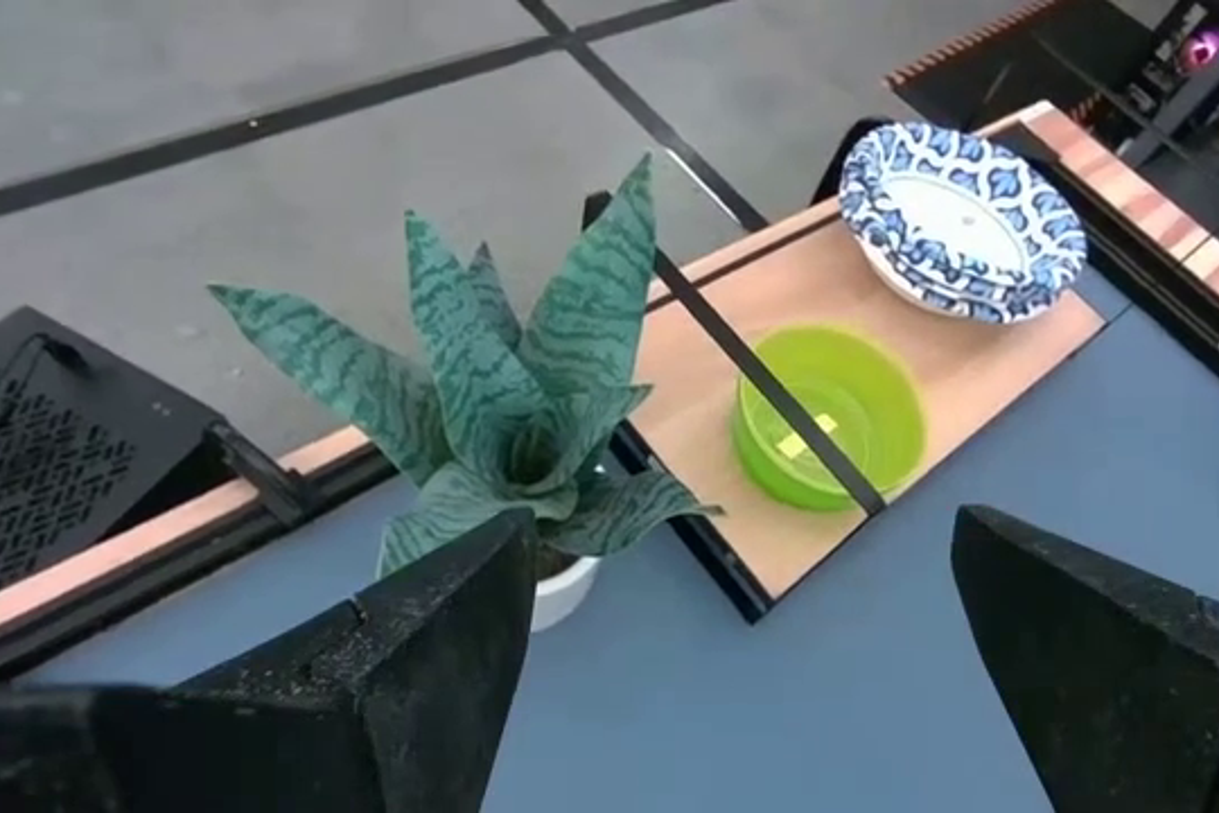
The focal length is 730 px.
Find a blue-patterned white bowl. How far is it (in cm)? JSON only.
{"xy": [969, 229], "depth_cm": 65.4}
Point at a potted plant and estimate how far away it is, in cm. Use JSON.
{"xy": [490, 418], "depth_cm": 30.7}
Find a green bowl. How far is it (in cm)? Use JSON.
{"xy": [847, 382], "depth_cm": 50.2}
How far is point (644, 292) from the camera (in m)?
0.317
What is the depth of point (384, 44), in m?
2.059
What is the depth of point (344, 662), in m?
0.062
